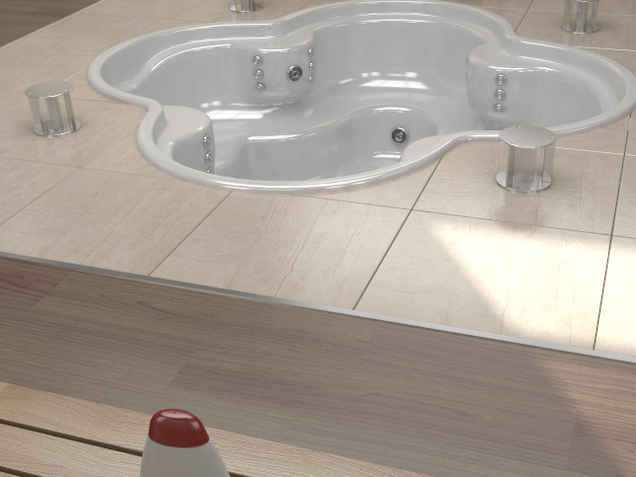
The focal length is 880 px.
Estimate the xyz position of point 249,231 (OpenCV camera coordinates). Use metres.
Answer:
(-0.17, -0.02, 2.20)

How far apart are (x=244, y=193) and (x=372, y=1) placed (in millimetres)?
1977

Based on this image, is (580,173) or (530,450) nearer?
(530,450)

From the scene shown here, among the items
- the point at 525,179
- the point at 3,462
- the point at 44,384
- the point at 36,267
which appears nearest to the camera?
the point at 3,462

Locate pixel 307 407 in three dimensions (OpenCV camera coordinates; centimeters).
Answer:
(-2, 31, 160)

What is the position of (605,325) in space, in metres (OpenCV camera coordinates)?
(0.59, 0.18, 1.79)

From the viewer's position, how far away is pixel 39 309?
1927 millimetres

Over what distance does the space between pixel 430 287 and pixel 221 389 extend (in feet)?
1.79

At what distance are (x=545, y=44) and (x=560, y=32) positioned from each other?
0.24 meters

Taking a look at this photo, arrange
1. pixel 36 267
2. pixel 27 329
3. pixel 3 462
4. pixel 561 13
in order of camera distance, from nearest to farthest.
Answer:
1. pixel 3 462
2. pixel 27 329
3. pixel 36 267
4. pixel 561 13

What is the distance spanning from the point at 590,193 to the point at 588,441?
0.98m

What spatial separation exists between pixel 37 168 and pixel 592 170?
5.23 feet

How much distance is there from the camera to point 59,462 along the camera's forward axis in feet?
4.27

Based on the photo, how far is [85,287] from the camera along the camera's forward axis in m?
2.00

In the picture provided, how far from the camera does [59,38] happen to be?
3.78 meters

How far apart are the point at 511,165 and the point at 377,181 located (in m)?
0.36

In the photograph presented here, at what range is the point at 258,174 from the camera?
3842 mm

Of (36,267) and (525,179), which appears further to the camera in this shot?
(525,179)

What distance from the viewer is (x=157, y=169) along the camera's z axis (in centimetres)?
255

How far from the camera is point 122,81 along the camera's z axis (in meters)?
3.60

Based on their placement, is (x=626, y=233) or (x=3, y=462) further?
(x=626, y=233)

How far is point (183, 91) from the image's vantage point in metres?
3.82

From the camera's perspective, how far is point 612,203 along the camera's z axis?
2252 mm
